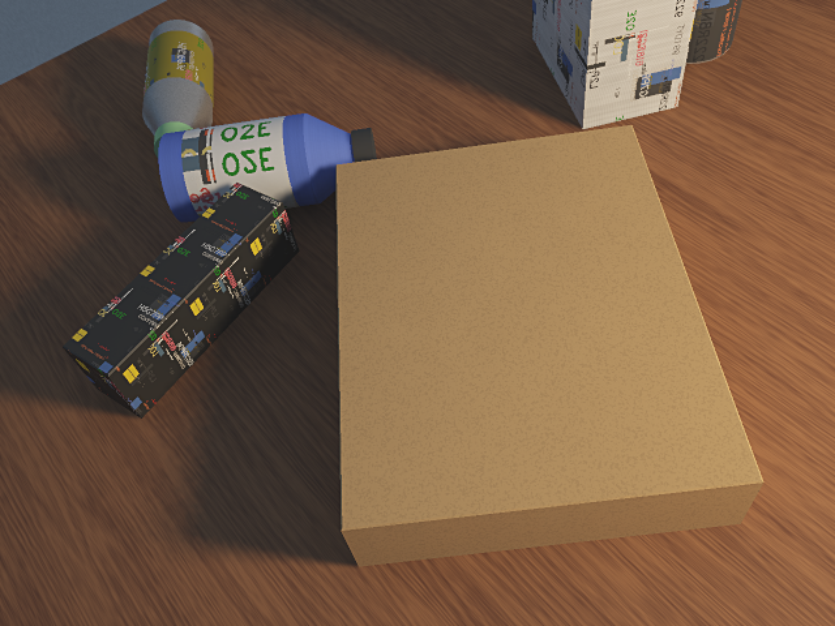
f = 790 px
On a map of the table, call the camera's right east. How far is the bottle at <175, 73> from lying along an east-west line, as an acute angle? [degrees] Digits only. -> 81
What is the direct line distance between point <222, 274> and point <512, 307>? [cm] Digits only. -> 17.3
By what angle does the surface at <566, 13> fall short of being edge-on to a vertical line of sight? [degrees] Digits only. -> 0
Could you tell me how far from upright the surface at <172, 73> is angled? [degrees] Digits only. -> 80
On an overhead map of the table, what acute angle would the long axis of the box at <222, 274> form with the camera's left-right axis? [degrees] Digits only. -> 56
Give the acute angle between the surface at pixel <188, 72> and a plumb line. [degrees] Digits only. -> 54
